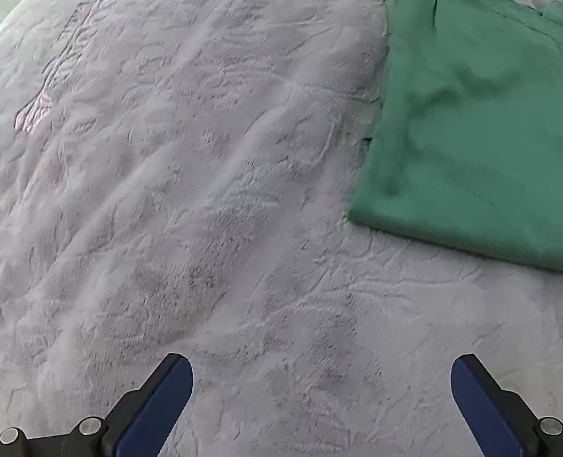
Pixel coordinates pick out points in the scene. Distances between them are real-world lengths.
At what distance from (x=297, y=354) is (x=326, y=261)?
0.056 m

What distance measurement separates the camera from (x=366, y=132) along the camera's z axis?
213 millimetres

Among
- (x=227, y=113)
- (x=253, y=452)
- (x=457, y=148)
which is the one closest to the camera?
(x=253, y=452)

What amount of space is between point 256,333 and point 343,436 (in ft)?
0.254

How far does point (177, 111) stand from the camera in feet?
0.752

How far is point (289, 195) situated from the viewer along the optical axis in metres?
0.201

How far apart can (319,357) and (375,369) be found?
0.033 m

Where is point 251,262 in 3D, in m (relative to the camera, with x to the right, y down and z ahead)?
(-0.017, 0.020, 0.190)

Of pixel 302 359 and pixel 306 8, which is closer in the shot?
pixel 302 359

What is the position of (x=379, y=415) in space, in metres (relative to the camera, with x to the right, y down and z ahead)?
(0.053, 0.105, 0.157)

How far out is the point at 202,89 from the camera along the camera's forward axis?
23.3 centimetres

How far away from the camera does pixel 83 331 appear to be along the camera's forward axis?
176 millimetres

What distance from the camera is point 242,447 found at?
0.500 feet

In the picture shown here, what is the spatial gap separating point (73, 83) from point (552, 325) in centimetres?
46.6

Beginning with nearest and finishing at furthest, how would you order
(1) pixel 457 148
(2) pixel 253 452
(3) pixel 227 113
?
(2) pixel 253 452
(1) pixel 457 148
(3) pixel 227 113

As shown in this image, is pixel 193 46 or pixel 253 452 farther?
pixel 193 46

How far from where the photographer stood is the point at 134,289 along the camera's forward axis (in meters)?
0.187

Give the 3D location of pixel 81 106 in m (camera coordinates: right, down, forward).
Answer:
(-0.185, -0.115, 0.246)

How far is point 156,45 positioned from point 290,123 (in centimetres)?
16.5

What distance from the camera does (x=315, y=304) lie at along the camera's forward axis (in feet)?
0.591

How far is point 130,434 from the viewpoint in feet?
0.216

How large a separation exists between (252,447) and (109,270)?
0.140 m

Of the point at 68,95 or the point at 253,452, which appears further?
the point at 68,95
